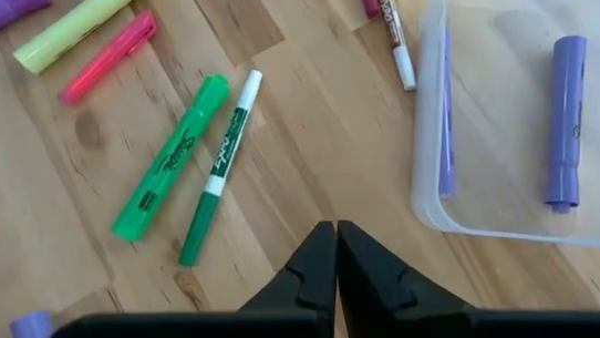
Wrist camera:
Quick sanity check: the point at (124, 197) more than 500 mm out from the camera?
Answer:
no
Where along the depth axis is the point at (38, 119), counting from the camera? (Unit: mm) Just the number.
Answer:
249
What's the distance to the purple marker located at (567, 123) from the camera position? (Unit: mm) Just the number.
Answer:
226
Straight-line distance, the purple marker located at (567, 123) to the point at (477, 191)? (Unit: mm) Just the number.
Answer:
70
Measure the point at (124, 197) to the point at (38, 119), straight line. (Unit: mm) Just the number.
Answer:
87
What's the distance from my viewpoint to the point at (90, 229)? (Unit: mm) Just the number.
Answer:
231
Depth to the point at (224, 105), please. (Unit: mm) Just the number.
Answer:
249
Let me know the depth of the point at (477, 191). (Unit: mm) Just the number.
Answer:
232
